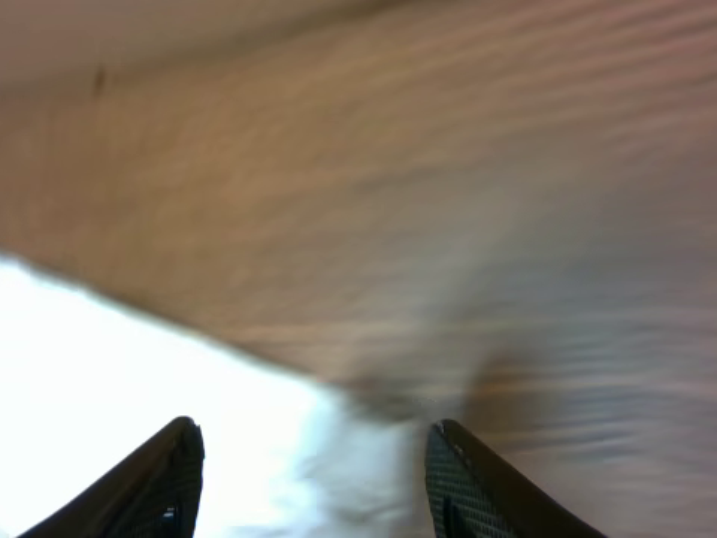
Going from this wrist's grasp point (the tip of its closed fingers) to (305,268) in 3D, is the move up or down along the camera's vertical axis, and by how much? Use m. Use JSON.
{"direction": "up", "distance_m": 0.035}

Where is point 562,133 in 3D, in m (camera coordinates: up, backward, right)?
(0.048, -0.178, 0.072)

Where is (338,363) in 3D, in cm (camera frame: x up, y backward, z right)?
(-3.5, -18.0, -0.8)

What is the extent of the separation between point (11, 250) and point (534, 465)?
10.13 inches

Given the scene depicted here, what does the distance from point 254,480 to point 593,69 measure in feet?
0.637

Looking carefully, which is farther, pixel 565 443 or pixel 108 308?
pixel 108 308

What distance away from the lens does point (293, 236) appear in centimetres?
19.6

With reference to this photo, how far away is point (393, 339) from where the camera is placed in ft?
0.582

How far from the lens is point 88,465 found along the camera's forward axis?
196 mm

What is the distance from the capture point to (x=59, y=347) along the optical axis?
21.2 centimetres

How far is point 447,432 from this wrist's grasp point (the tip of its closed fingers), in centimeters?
2.7

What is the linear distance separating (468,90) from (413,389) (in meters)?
0.115

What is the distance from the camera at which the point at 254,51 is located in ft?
0.725

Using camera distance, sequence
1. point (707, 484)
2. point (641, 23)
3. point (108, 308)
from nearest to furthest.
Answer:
point (707, 484) → point (641, 23) → point (108, 308)

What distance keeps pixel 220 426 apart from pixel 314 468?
0.135 feet

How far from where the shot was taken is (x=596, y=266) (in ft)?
0.546

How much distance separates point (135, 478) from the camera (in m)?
0.064

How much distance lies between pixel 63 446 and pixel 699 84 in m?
0.281

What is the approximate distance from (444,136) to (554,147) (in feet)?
0.128

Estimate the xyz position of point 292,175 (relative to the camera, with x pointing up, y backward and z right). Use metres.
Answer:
(0.039, -0.202, -0.028)

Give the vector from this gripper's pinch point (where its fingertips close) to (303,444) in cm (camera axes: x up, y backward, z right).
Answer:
(-3.0, -8.2, -1.1)

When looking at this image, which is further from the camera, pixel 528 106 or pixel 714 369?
pixel 528 106

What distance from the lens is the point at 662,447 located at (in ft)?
0.496

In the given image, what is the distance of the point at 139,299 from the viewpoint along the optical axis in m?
0.208

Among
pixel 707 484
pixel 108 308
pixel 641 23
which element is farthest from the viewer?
pixel 108 308

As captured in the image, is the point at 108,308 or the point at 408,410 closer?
the point at 408,410

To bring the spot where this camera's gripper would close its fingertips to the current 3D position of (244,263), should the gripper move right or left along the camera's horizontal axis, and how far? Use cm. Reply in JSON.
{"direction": "left", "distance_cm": 3.8}
